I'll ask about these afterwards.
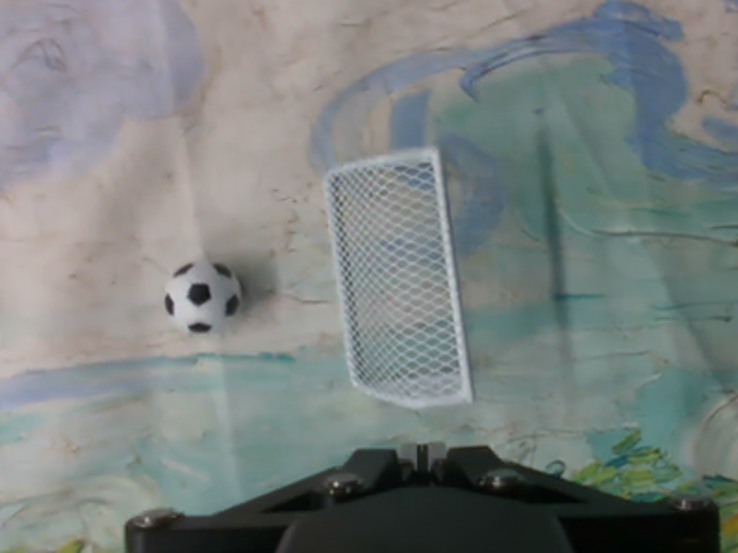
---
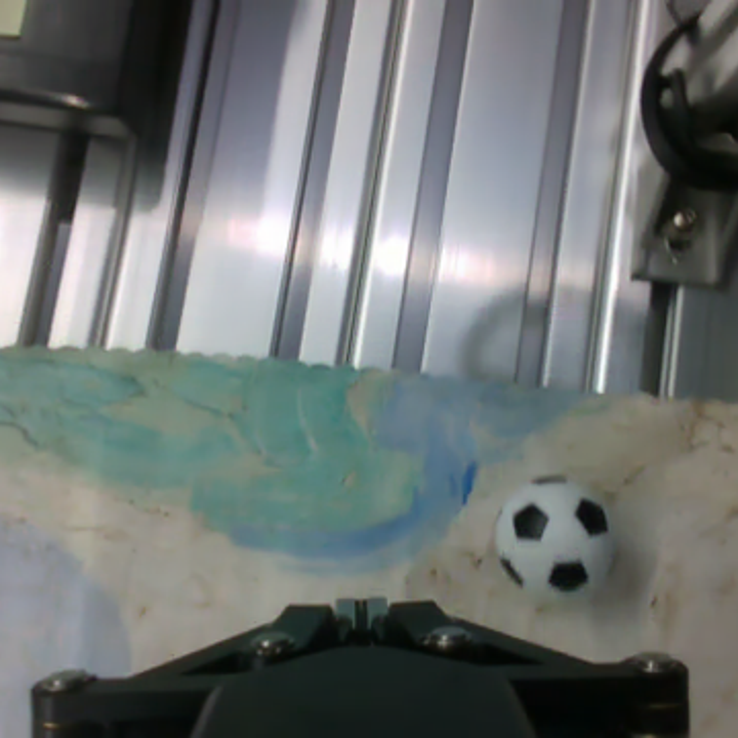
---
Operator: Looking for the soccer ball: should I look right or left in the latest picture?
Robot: right
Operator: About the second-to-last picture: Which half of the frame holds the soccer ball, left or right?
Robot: left
